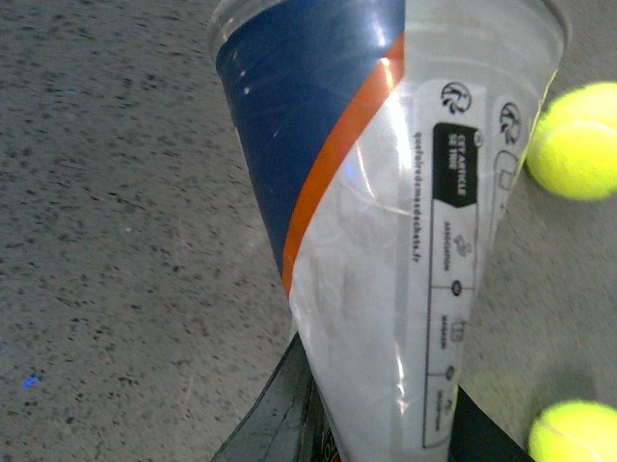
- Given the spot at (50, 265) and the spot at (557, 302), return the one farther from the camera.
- It's the spot at (557, 302).
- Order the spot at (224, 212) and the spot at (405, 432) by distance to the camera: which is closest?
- The spot at (405, 432) sits closer.
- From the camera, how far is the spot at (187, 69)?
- It's roughly 6.6 inches from the lens.
